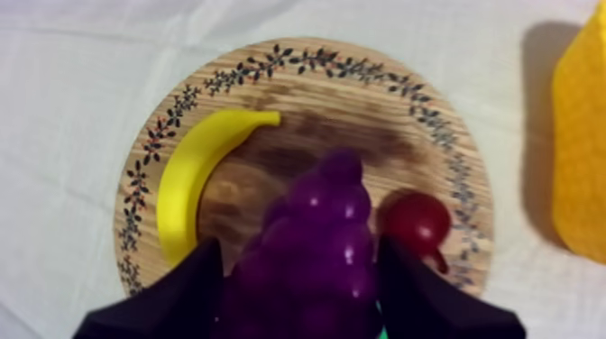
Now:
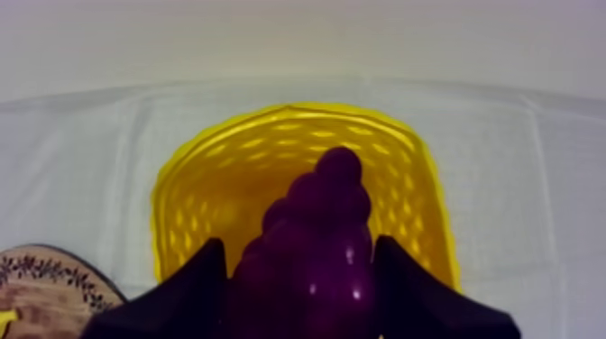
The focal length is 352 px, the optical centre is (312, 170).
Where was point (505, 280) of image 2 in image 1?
out of view
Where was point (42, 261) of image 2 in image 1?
[351, 60]
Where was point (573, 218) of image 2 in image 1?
out of view
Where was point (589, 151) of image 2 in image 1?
out of view
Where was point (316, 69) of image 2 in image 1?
out of view
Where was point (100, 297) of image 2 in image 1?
[435, 113]
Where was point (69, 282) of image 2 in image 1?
[392, 90]
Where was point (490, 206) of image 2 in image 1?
out of view
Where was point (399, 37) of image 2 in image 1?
out of view
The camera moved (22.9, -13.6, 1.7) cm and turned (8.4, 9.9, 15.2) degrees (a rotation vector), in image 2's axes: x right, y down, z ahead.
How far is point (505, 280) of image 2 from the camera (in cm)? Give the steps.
In image 1: out of view, so can't triangulate
Estimated depth ≈ 29.5 cm
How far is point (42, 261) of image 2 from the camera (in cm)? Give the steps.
In image 1: (351, 60)
Lens distortion: too large to triangulate
Estimated depth ≈ 25.9 cm
